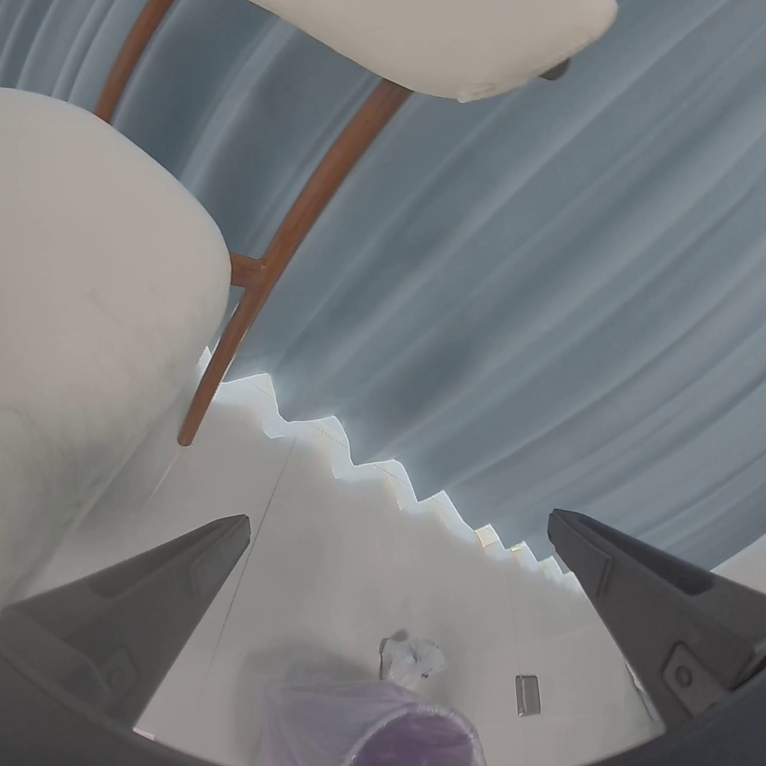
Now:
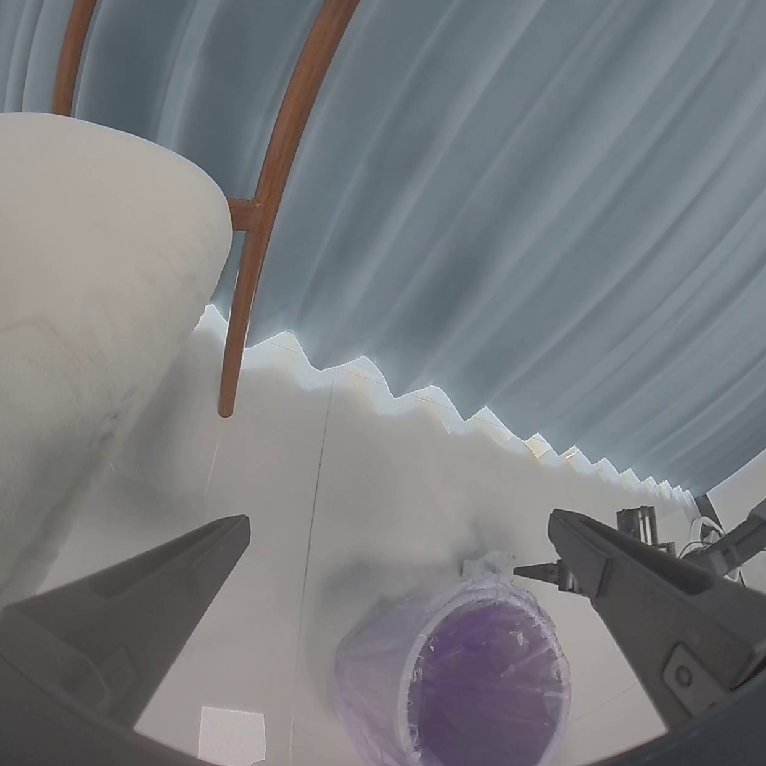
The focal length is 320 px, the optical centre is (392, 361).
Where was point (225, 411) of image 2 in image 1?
[185, 440]
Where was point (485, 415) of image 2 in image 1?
[440, 498]
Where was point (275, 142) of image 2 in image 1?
[294, 212]
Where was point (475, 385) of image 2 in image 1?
[437, 470]
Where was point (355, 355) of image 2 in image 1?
[325, 414]
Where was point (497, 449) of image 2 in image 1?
[445, 533]
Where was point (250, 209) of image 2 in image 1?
[254, 269]
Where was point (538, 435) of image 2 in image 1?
[489, 526]
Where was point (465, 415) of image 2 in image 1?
[421, 496]
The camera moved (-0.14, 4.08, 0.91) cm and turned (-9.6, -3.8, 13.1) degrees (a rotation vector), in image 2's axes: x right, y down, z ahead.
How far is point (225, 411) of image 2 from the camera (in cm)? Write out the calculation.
Same point in image 1: (185, 440)
Lens distortion: too large to triangulate
Depth by eye ≈ 53.5 cm
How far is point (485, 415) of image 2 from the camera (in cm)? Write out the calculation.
Same point in image 1: (440, 498)
Lens distortion: small
Without the rotation = (440, 498) rotated by (9.6, 3.8, -13.1) degrees = (482, 424)
Parallax in y = 424 - 415 = 9 px, too small to triangulate
Depth by eye ≈ 94.3 cm
